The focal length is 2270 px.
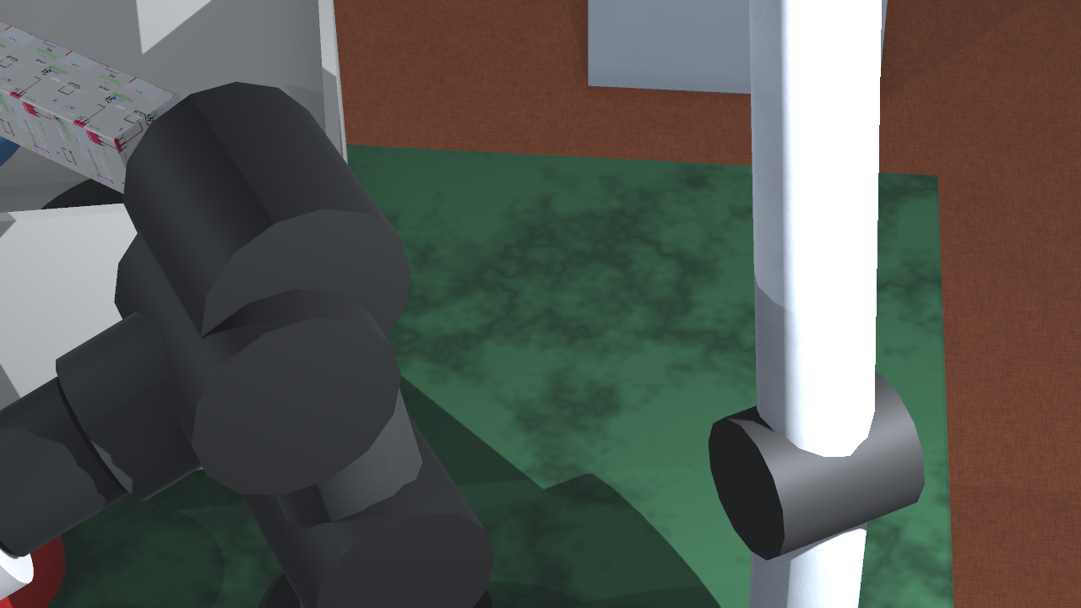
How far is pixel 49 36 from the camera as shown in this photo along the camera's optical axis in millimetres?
1291

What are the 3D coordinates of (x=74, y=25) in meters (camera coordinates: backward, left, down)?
(-1.288, 0.264, -0.158)

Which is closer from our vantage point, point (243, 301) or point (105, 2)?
point (243, 301)

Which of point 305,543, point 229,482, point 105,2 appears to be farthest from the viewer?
point 105,2

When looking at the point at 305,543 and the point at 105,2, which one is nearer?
the point at 305,543

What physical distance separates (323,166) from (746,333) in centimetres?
43.9

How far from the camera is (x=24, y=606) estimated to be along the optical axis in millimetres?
1087

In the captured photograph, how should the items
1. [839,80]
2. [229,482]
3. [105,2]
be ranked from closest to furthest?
[839,80] < [229,482] < [105,2]

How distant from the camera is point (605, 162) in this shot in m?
1.368

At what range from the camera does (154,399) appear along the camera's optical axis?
855 mm

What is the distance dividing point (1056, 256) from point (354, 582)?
1760mm

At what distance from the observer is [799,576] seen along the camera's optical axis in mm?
937

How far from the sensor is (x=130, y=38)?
4.256 feet

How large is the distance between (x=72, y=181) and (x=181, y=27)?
129 mm

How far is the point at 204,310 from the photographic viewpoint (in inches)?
32.78

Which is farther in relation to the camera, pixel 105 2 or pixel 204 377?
pixel 105 2

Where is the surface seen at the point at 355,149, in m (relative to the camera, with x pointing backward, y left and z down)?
(-1.382, 0.113, -0.094)

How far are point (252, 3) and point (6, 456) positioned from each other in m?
0.489

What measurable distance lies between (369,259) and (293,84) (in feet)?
1.622

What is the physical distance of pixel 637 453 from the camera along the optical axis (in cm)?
117.6

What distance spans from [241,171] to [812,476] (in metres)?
0.252

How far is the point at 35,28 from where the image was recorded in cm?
128.6

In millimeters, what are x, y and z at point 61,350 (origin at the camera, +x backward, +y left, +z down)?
(-1111, 234, 23)
